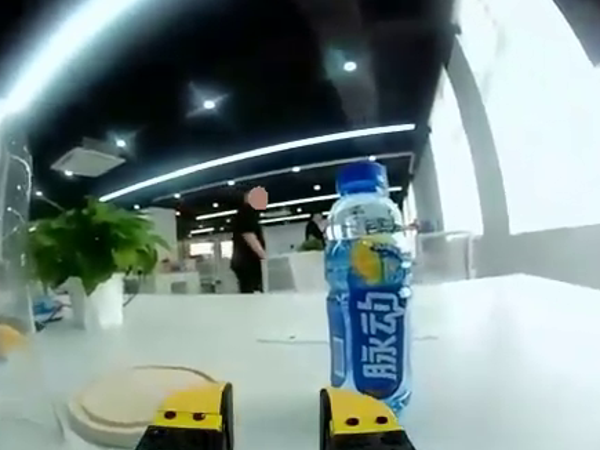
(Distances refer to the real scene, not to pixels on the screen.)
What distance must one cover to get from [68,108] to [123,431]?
3.581 meters

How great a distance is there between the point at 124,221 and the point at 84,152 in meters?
3.449

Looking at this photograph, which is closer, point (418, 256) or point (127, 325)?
point (127, 325)

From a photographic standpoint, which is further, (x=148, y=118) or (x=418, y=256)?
(x=148, y=118)

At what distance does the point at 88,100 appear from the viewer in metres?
2.333

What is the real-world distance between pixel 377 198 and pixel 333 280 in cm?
7.0

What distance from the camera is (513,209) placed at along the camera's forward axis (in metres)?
1.672

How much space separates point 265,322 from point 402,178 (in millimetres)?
5013

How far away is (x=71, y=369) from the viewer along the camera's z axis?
0.904 ft

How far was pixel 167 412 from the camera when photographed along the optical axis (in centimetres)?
7.2

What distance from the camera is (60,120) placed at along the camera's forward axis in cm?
240.5

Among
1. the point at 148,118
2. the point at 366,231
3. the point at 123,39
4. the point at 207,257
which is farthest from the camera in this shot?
the point at 207,257

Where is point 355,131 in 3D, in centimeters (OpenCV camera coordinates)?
(80.0, -133.8, 398.4)

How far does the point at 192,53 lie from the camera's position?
2238 mm

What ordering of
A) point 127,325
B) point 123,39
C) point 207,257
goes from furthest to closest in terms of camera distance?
1. point 207,257
2. point 123,39
3. point 127,325

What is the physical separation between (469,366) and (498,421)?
0.119m

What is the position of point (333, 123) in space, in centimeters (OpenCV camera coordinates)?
(46.4, -138.8, 380.1)

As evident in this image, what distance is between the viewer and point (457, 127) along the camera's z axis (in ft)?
8.587

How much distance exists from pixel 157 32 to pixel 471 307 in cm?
276.5

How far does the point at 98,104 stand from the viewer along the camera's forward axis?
2456mm

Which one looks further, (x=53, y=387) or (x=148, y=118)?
(x=148, y=118)

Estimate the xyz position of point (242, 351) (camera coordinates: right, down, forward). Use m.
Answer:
(-0.086, 0.191, 0.406)

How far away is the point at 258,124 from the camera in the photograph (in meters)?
3.604
